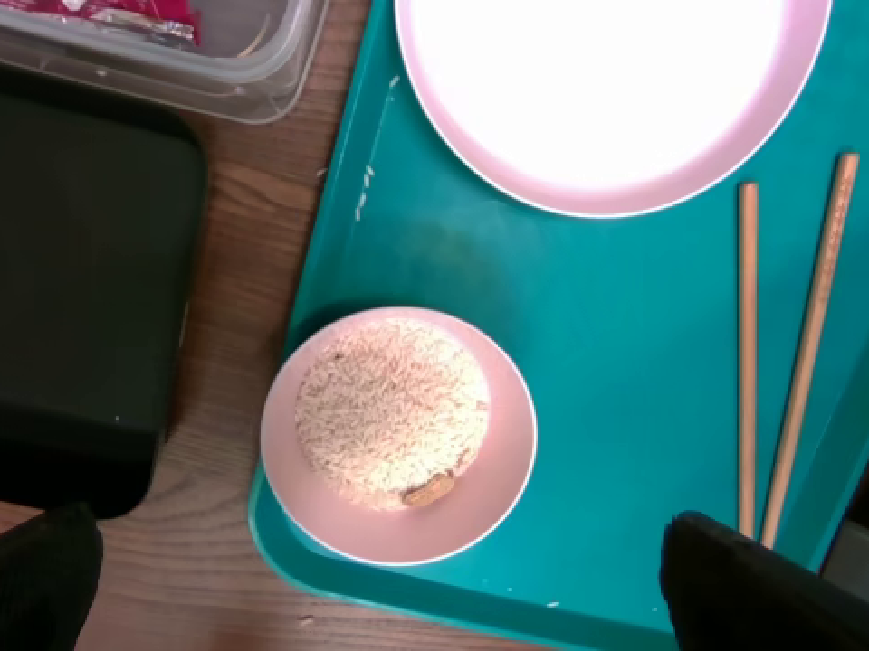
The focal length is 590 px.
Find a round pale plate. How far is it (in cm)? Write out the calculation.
Position in the image: (605, 102)
Endpoints: (424, 108), (788, 108)
Span in pixels = 788 - 424 = 364 px
Actual span ≈ 16.2 cm
Depth = focal length × actual span / span in pixels = 590 × 16.2 / 364 = 26.3 cm
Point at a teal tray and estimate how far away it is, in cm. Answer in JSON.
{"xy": [601, 297], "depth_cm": 29.3}
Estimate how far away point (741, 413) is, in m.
0.306
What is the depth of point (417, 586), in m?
0.320
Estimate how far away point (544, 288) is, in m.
0.291
